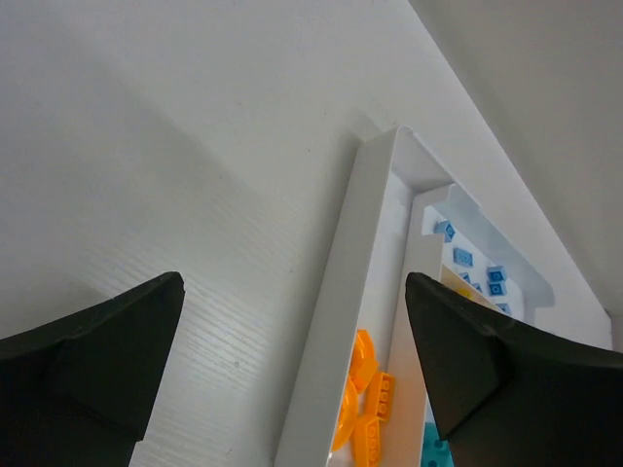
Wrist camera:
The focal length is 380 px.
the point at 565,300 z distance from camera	61.1cm
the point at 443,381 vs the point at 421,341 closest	the point at 443,381
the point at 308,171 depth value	27.9cm
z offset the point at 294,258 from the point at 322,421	5.2cm
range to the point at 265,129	26.0cm
